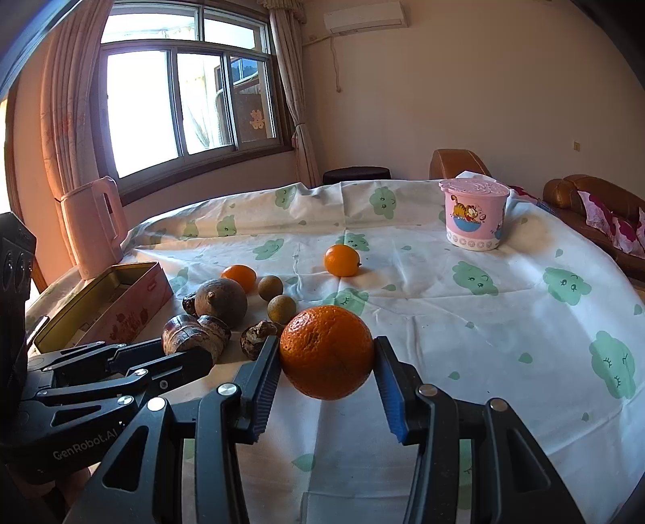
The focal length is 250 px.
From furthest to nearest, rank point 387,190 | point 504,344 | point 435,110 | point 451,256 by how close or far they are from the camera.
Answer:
point 435,110 > point 387,190 > point 451,256 > point 504,344

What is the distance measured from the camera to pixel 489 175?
0.977 m

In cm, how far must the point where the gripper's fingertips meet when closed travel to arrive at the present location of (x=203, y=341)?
7.3

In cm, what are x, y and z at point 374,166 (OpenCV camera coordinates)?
(49.7, -111.8, 228.1)

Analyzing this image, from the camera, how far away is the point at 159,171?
3.721 feet

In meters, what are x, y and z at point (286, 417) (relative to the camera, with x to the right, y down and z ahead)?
(-0.024, 0.087, 0.135)

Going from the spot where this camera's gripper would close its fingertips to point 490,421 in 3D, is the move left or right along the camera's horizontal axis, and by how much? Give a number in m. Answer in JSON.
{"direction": "right", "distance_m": 0.051}

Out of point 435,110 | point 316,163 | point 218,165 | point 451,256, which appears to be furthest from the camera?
point 316,163

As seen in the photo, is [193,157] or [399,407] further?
[193,157]

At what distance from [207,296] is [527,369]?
263 mm

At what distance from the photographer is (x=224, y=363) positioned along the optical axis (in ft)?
0.587

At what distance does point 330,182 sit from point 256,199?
5.637 feet

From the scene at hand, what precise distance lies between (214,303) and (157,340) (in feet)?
0.206

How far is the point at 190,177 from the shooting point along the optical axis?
4.214ft

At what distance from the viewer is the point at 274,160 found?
198.3 centimetres

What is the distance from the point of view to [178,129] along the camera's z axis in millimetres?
1168

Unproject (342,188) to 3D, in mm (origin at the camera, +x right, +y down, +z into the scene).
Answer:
(31, -158, 417)

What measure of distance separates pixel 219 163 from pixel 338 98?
1448mm

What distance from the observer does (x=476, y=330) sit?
0.576 ft

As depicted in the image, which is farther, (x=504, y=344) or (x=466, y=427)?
(x=504, y=344)

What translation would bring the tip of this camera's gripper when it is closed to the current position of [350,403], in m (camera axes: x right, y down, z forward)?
(0.015, 0.042, 0.012)

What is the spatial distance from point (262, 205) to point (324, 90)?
2.404 m

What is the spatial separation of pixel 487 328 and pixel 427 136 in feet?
7.758

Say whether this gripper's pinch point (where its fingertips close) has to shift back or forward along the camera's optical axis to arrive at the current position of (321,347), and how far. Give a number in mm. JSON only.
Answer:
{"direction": "back", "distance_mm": 30}

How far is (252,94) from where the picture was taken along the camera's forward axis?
1.735m

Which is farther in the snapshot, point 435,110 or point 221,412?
point 435,110

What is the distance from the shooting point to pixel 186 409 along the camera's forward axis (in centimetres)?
6.8
